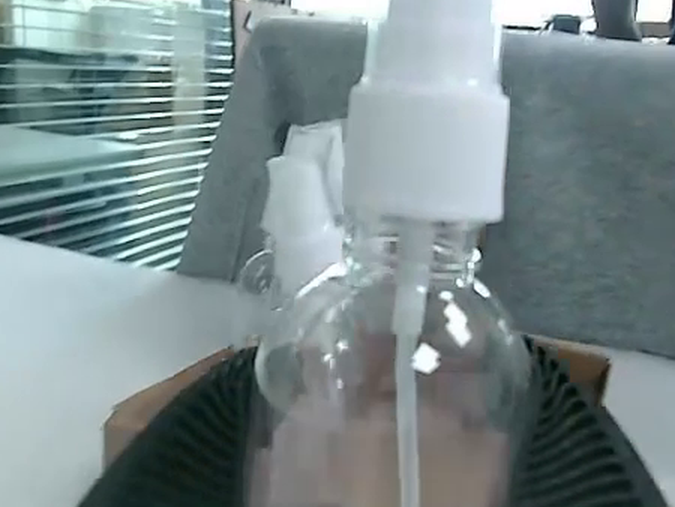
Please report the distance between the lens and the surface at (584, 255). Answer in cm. Somewhere near 39.9 centimeters.
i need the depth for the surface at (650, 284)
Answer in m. Somewhere near 0.385 meters.
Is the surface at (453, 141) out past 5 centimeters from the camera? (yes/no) Yes.
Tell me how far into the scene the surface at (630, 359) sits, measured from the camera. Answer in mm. Looks like 421 millimeters.
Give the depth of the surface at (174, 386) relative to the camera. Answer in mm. It's roughly 264 millimeters from the lens.
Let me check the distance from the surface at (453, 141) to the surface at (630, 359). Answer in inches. Best guess: 15.3 inches.
